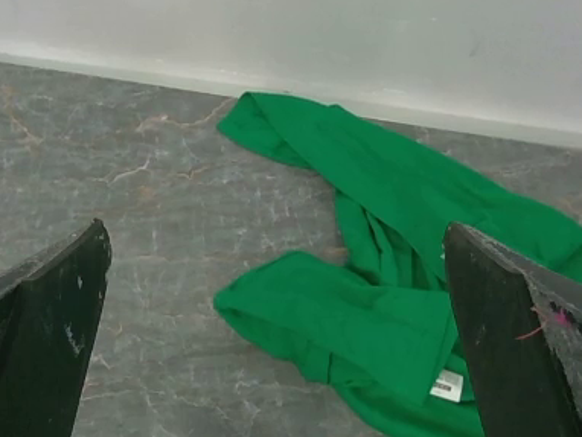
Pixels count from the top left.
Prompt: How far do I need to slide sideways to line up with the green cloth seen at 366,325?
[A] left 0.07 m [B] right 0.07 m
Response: B

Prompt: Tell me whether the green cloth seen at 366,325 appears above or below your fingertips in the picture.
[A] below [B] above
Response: A

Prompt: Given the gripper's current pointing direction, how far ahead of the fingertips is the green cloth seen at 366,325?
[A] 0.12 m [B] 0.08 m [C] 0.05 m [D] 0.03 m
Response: A

